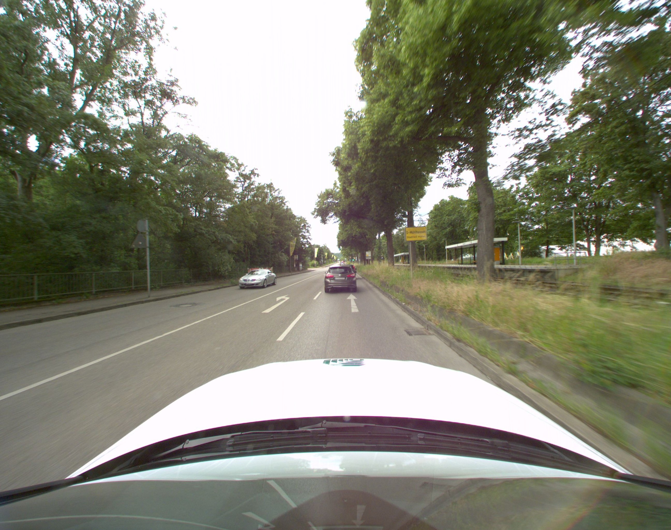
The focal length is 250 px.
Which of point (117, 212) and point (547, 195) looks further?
point (547, 195)

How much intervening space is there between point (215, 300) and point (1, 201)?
7.14 meters

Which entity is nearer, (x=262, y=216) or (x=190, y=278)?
(x=190, y=278)

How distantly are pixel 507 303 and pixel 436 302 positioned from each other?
2.25 metres

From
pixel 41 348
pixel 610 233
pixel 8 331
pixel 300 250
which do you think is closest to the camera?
pixel 41 348

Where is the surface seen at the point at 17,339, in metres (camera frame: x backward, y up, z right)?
(-5.59, -1.67, -7.18)

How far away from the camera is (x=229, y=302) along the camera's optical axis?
1065 cm

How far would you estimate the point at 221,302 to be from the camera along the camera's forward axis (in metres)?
10.9

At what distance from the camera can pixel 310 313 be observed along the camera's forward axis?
803 centimetres

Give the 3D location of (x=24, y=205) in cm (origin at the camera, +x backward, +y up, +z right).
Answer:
(-848, 193, -1065)

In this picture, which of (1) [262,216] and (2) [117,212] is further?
(1) [262,216]

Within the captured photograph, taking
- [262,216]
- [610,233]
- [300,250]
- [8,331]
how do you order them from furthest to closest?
1. [300,250]
2. [262,216]
3. [610,233]
4. [8,331]

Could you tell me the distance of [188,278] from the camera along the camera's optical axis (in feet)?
61.8

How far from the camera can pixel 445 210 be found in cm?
4547

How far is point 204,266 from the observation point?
2025 centimetres

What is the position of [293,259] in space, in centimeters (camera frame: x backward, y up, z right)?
(-6074, 95, -1126)

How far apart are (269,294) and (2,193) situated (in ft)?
32.1

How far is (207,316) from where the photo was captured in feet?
25.7

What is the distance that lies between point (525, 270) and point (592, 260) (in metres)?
3.84

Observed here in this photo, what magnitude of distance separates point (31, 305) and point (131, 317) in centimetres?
521

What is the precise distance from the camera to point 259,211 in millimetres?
31826

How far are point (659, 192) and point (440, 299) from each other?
781 inches

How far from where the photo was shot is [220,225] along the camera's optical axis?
66.7 feet
